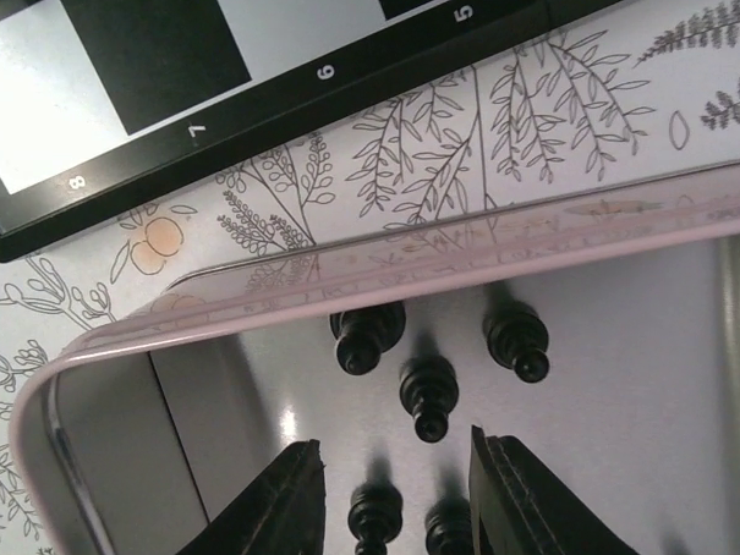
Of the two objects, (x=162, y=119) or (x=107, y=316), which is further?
(x=107, y=316)

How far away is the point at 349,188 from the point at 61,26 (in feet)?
0.236

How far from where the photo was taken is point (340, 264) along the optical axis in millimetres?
119

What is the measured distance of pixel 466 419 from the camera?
0.145 metres

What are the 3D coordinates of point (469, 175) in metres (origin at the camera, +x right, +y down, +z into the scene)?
(0.025, -0.026, 0.133)

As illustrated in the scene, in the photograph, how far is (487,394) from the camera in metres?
0.143

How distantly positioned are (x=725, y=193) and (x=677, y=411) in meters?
0.067

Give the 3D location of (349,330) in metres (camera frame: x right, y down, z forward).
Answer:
(-0.004, 0.011, 0.113)

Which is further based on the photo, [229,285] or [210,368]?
[210,368]

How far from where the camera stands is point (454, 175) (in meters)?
0.134

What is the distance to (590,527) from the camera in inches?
2.35

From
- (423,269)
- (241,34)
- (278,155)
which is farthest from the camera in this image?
(278,155)

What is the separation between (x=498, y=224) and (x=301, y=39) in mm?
60

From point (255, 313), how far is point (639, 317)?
10.1 centimetres

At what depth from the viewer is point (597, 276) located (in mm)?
132

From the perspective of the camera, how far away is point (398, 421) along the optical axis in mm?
147

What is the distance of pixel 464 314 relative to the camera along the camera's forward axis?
0.138 meters

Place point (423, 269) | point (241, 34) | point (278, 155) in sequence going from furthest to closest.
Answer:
point (278, 155) → point (241, 34) → point (423, 269)

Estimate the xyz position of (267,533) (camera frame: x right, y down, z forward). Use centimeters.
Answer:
(-1.3, 3.1, 6.4)

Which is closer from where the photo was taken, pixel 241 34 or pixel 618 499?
pixel 241 34

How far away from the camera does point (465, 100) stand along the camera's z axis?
0.129 meters

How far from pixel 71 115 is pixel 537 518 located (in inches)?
4.90
